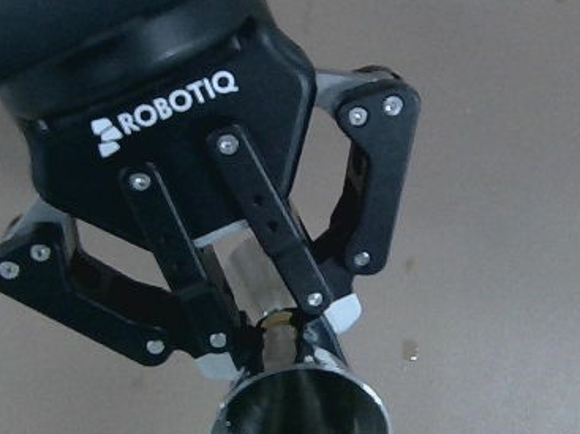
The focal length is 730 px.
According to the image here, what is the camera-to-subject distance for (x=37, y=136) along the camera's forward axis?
183mm

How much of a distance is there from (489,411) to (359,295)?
0.110 metres

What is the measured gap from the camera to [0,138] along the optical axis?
0.394 meters

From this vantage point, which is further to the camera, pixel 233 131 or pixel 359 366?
pixel 359 366

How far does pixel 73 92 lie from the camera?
0.561ft

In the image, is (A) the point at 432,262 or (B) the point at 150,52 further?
(A) the point at 432,262

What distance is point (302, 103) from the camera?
7.52 inches

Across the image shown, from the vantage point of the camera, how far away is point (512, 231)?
44.3 cm

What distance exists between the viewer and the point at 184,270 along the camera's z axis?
0.660ft

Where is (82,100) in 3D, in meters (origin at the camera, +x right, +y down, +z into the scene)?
(-0.049, -0.027, 0.174)

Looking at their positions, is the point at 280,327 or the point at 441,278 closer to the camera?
the point at 280,327

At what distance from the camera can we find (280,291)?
0.747ft

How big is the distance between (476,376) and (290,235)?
0.920 ft

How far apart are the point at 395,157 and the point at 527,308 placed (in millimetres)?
282

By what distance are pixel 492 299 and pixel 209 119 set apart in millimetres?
302

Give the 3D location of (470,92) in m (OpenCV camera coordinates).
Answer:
(0.108, -0.075, 0.437)

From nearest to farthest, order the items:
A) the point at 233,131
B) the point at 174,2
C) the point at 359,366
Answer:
the point at 174,2
the point at 233,131
the point at 359,366

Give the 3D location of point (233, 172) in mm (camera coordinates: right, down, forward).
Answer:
(-15, -12, 191)

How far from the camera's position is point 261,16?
0.183 metres

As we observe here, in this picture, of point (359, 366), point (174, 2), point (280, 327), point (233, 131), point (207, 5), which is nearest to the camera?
point (174, 2)

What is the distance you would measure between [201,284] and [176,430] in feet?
0.770

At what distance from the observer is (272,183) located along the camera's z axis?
19.6 centimetres

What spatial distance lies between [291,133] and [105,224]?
56mm
